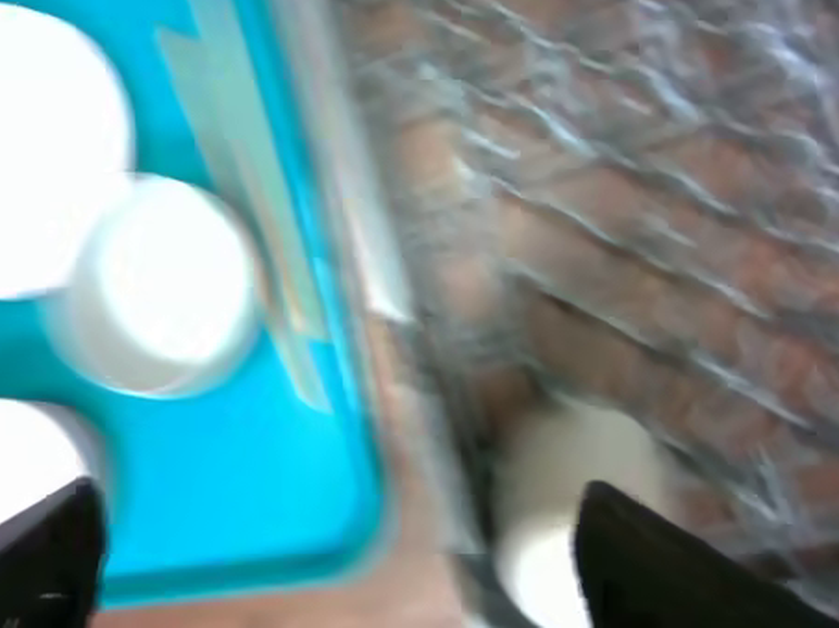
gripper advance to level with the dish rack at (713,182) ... 20.7 cm.
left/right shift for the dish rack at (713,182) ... 17.6 cm right.
